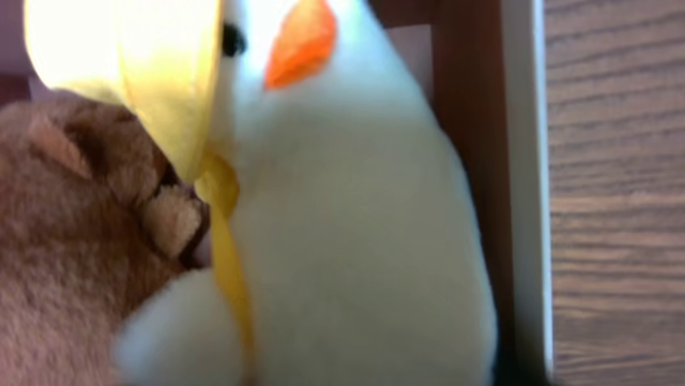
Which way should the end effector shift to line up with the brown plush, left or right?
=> left
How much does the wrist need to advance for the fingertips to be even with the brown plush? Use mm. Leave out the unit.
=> 19
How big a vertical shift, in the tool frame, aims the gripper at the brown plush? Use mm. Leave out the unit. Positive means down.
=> -17
